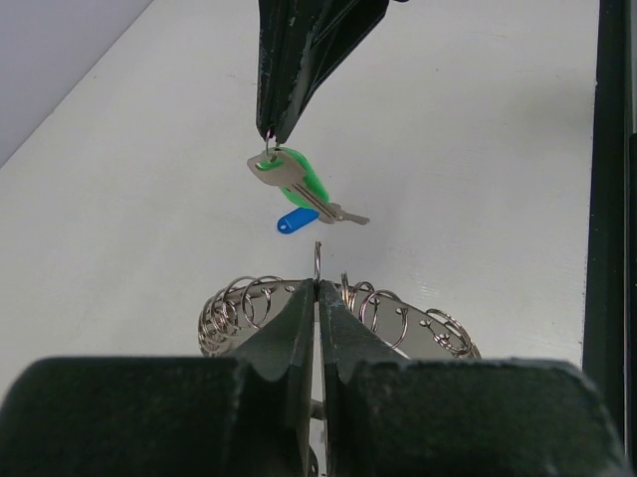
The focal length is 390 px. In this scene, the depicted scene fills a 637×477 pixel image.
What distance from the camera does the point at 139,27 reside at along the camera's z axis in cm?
64.3

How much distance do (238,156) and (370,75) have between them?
0.206m

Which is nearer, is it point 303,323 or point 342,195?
point 303,323

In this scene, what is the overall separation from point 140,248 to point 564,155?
18.32 inches

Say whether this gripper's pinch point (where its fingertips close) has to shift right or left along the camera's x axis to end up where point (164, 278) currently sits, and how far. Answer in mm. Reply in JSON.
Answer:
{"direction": "left", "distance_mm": 158}

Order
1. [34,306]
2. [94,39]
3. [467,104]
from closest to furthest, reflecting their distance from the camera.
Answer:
[34,306], [467,104], [94,39]

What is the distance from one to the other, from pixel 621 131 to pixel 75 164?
65.1 cm

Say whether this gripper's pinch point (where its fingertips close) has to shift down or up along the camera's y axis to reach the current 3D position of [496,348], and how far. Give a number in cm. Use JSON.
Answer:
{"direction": "down", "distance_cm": 7.0}

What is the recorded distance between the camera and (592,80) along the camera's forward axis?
458 millimetres

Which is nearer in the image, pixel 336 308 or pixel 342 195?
pixel 336 308

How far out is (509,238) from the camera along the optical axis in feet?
1.221

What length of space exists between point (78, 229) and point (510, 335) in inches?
18.32

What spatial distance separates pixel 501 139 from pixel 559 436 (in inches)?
18.16

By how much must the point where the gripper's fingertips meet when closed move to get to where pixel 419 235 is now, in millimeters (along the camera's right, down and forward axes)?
(99, -27, 237)

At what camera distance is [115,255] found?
421mm

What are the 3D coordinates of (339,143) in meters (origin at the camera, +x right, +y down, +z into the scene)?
(0.023, -0.119, 0.458)

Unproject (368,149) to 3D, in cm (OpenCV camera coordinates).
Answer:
(5.5, -10.9, 44.8)

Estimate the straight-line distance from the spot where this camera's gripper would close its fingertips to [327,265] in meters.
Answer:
0.233

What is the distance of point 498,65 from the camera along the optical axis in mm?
489

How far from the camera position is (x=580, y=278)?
1.134 ft

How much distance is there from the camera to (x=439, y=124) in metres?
0.453

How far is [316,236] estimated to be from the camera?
0.400m

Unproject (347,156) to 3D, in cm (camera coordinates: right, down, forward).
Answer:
(3.1, -10.1, 44.7)

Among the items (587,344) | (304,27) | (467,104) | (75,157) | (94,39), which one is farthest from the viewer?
(94,39)

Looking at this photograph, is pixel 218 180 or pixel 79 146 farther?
pixel 79 146

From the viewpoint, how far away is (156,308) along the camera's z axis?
383mm

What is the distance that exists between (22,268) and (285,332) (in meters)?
0.464
